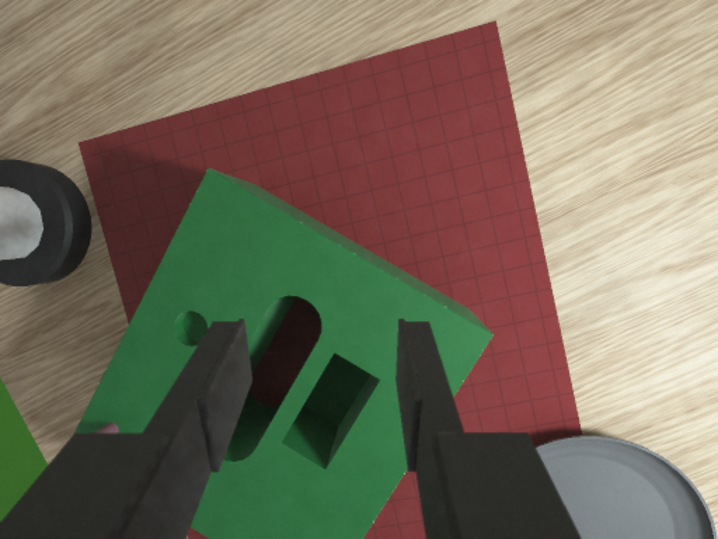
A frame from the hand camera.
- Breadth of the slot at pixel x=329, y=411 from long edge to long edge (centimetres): 2.8
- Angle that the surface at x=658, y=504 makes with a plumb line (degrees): 89
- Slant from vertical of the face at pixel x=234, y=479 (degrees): 90
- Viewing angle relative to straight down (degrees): 7
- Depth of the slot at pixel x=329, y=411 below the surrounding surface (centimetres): 5.0
